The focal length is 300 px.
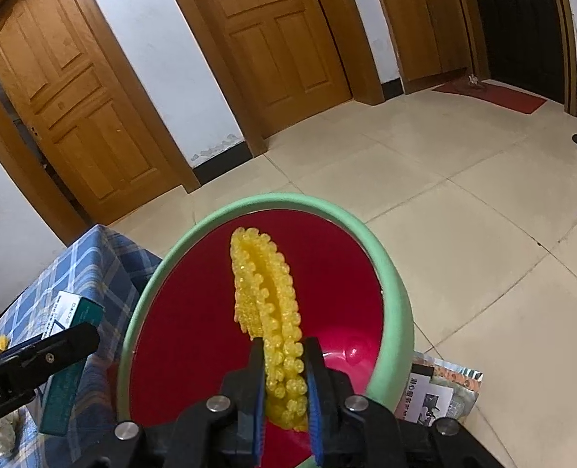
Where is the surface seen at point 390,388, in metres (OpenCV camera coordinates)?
(0.049, 0.072, 0.125)

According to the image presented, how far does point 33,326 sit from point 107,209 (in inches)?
75.30

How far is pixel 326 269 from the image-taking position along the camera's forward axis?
293 mm

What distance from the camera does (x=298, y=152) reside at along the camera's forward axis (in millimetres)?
1633

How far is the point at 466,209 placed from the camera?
912mm

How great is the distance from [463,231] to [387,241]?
254mm

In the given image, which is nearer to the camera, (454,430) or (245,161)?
(454,430)

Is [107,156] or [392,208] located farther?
[107,156]

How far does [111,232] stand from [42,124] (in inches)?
71.60

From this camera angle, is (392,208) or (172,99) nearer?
(392,208)

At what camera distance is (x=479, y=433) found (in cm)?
42.4

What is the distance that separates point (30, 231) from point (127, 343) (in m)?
1.93

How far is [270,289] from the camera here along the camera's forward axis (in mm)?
119

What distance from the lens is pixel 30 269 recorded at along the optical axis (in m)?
1.54

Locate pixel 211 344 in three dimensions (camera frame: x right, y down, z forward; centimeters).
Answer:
(-8.6, 12.3, 31.5)

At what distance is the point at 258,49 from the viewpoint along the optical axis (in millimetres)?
1641

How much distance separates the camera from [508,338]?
1.809 ft

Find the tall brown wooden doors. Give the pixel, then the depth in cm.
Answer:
(271, 27), 159.6 cm
